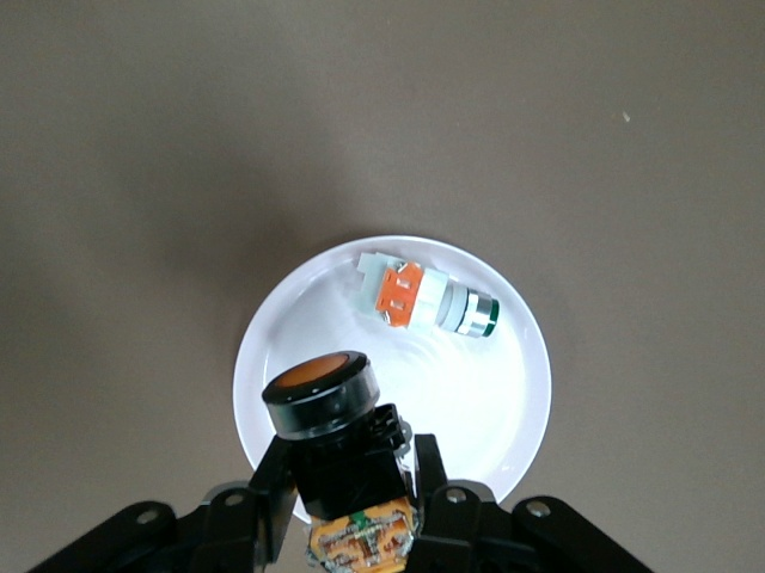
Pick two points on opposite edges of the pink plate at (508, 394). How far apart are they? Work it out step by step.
True size: about 18.0 cm
Edge pixels: (242, 340), (550, 380)
Size in pixels = sqrt((550 - 242)^2 + (380 - 340)^2) = 311 px
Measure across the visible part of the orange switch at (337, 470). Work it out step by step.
True size: about 3.2 cm
Edge pixels: (294, 482), (396, 454)
Size in pixels = sqrt((396 - 294)^2 + (482 - 454)^2) = 106 px
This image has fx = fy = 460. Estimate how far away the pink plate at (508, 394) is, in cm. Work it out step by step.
Distance = focal length * true size / size in pixels = 460 * 18.0 / 311 = 26.6 cm
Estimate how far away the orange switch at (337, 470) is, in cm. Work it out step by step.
Distance = focal length * true size / size in pixels = 460 * 3.2 / 106 = 13.9 cm
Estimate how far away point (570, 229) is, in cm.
28.1
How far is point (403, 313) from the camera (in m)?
0.251
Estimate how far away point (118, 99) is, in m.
0.257
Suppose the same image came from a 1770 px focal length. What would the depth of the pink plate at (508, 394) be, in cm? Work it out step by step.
Distance = focal length * true size / size in pixels = 1770 * 18.0 / 311 = 102.4 cm
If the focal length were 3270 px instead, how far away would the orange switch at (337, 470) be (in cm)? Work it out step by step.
Distance = focal length * true size / size in pixels = 3270 * 3.2 / 106 = 98.7 cm
